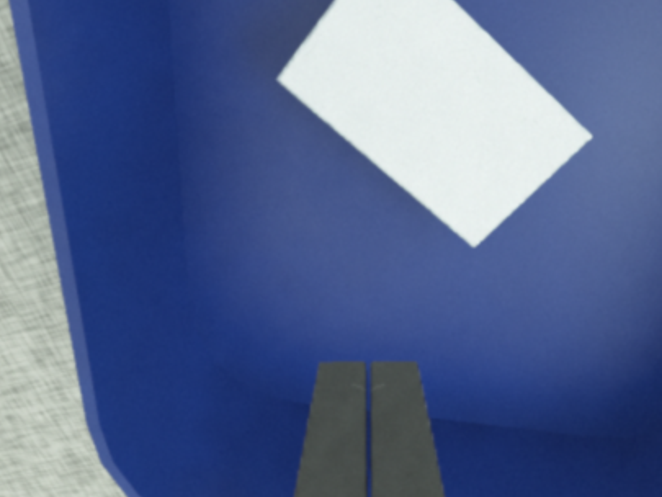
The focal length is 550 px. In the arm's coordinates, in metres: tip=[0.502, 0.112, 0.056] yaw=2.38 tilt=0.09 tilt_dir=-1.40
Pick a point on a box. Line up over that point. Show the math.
Box: at (430, 98)
Where the gripper would land: (385, 225)
Error right in the image: about 0.013 m
Error up in the image: about 0.047 m
Image right, in the arm's axes = (cos(yaw), sin(yaw)) = (cos(2.38), sin(2.38)) = (-0.724, 0.690)
Image up, in the arm's axes = (-sin(yaw), cos(yaw)) = (-0.690, -0.724)
Move = error right * image right + error up * image up = 0.013 * (-0.724, 0.690) + 0.047 * (-0.690, -0.724) = (-0.042, -0.025) m
Goal = tip + move = (0.502, 0.112) + (-0.042, -0.025) = (0.460, 0.087) m
Distance to move = sqrt((-0.042)^2 + (-0.025)^2) = 0.049 m
Lined up to begin with (within 0.02 m)? 0.049 >= 0.02, so no
